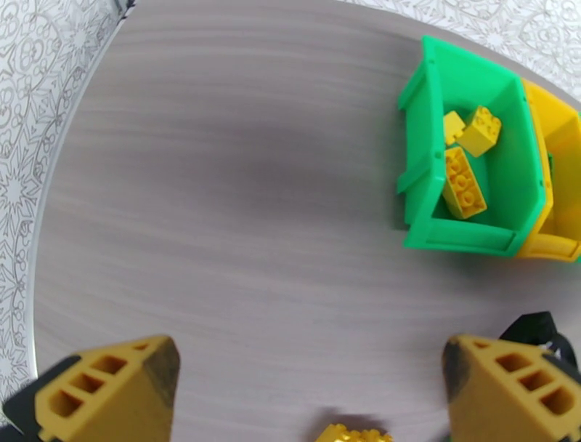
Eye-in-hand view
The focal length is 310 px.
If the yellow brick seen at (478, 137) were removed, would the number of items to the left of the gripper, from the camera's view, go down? no
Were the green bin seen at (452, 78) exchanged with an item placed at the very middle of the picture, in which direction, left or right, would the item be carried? right
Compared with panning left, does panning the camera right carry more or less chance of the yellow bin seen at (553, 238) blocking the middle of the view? more
